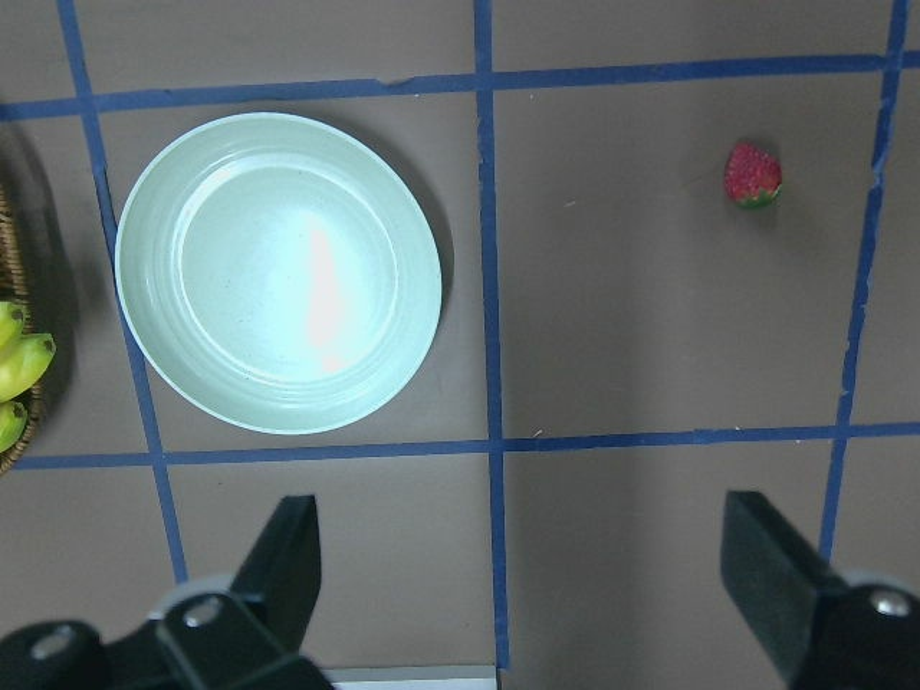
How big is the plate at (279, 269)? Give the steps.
True size ≈ 19.9 cm
Endpoints: (204, 126), (351, 422)
Size in the image = √((351 − 204)² + (422 − 126)²) = 330 px
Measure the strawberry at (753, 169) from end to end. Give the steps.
True size ≈ 3.7 cm
Endpoints: (753, 145), (753, 207)
Size in the image = 207 − 145 = 62 px
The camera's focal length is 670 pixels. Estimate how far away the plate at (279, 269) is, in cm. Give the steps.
Distance from the camera = focal length × true size ÷ size in the image = 670 × 19.9 ÷ 330 = 40.4 cm
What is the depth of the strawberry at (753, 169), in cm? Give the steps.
Distance from the camera = focal length × true size ÷ size in the image = 670 × 3.7 ÷ 62 = 40.0 cm
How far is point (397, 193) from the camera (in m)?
0.398
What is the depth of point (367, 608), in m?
0.514
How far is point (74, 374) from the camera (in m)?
0.455
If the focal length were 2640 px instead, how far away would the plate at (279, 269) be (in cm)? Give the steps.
Distance from the camera = focal length × true size ÷ size in the image = 2640 × 19.9 ÷ 330 = 159.2 cm
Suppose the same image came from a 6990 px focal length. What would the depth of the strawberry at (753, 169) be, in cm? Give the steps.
Distance from the camera = focal length × true size ÷ size in the image = 6990 × 3.7 ÷ 62 = 417.1 cm
